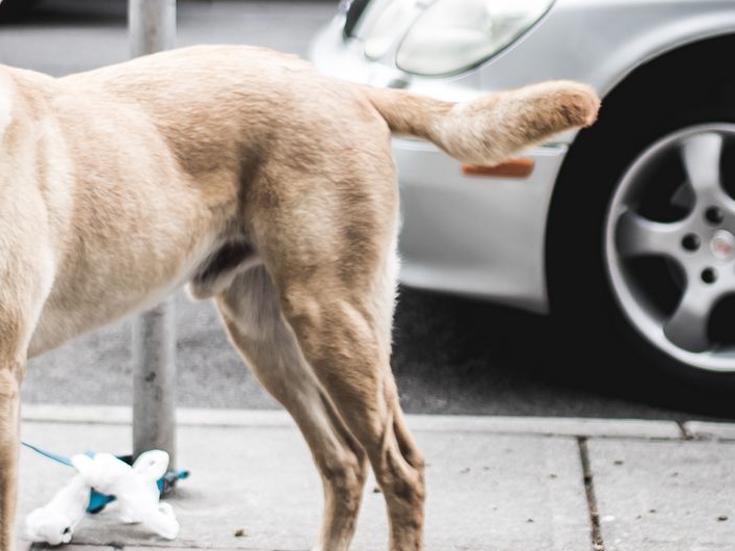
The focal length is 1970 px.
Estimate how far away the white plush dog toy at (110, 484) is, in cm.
411.3
